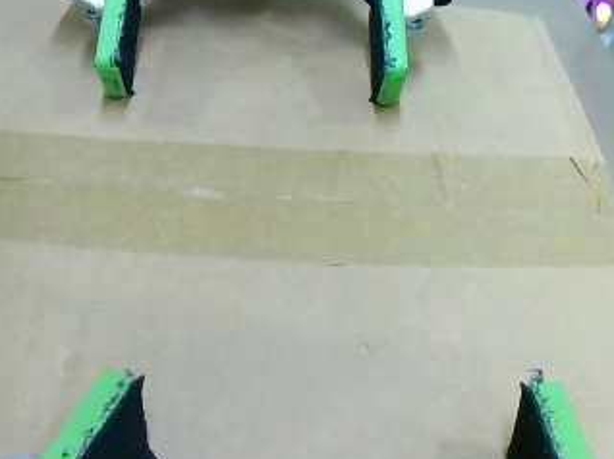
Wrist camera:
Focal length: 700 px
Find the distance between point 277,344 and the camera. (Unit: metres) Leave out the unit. 0.171
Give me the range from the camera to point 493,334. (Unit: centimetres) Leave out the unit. 17.9
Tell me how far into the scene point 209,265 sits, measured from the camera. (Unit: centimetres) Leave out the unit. 18.7
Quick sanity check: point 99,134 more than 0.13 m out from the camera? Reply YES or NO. YES
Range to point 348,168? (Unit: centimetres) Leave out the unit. 21.6
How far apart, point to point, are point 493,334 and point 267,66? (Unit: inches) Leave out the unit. 5.0
